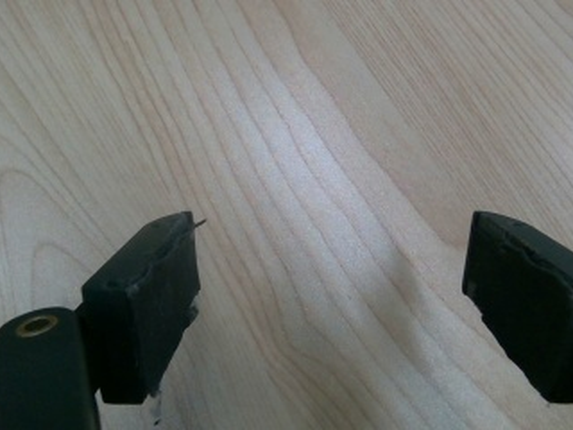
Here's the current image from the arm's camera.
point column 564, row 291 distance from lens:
6.5 centimetres
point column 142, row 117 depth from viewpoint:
14.1 centimetres
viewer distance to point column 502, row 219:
8.7 centimetres
